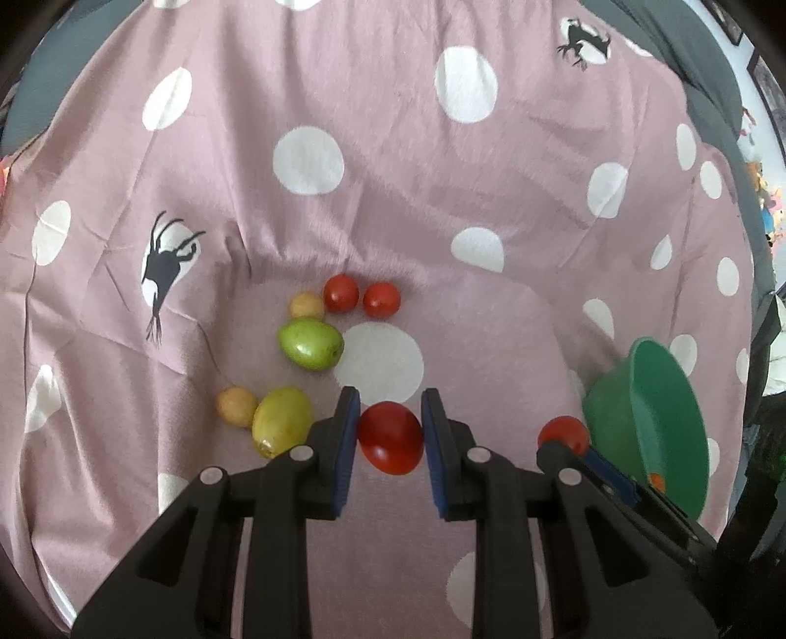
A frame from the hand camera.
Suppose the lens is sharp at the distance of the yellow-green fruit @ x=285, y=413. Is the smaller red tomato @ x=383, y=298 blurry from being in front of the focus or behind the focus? Behind the focus.
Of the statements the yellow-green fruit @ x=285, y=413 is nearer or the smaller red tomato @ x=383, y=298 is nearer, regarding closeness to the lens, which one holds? The yellow-green fruit is nearer.
